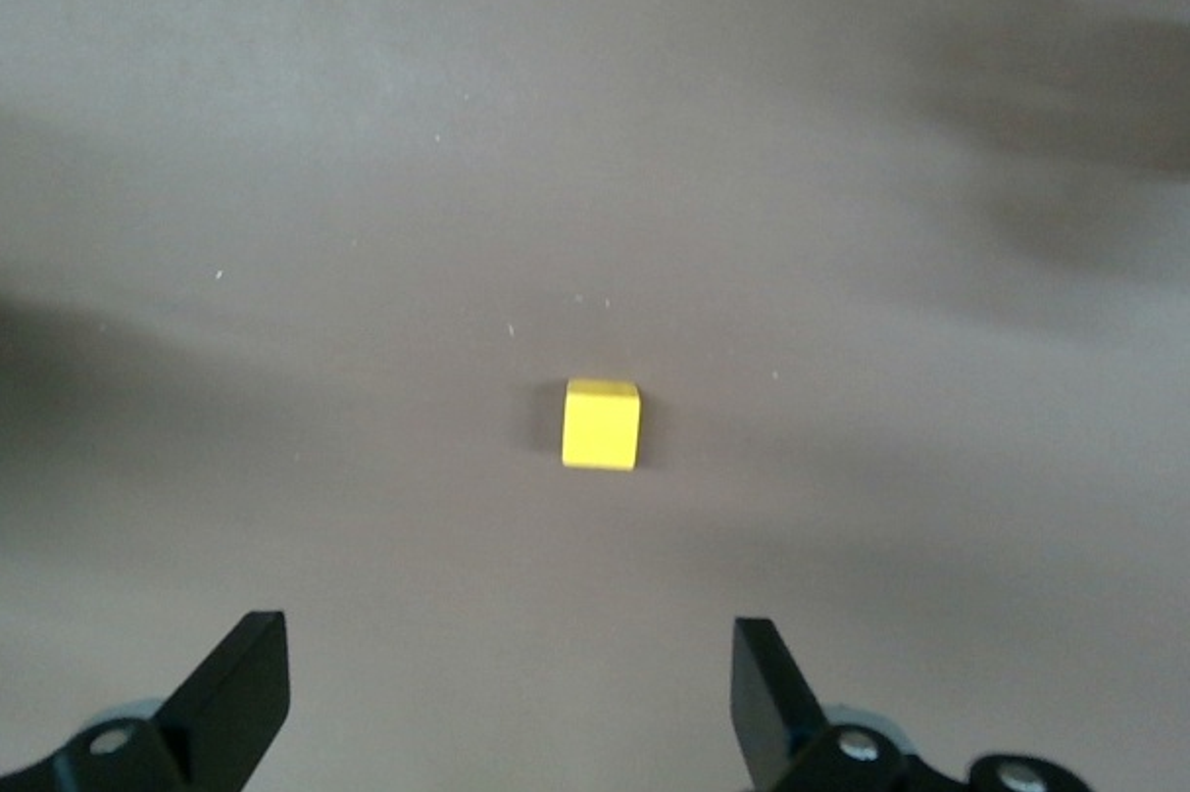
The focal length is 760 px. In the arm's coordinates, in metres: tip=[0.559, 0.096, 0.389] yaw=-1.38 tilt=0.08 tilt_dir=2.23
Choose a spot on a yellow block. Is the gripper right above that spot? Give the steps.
Yellow block: pixel (604, 406)
Where the gripper would land: (586, 359)
Gap right in the picture: about 0.013 m
Gap up in the picture: about -0.026 m
Picture right, in the arm's axes = (cos(yaw), sin(yaw)) = (cos(-1.38), sin(-1.38)) = (0.190, -0.982)
Picture up, in the arm's axes = (-sin(yaw), cos(yaw)) = (0.982, 0.190)
Move = gap right * picture right + gap up * picture up = 0.013 * (0.190, -0.982) + (-0.026) * (0.982, 0.190) = (-0.023, -0.018) m
New position = tip + move = (0.559, 0.096) + (-0.023, -0.018) = (0.536, 0.078) m
Distance to move = sqrt((-0.023)^2 + (-0.018)^2) = 0.029 m
Lined up (within 0.02 m)? 0.029 >= 0.02, so no
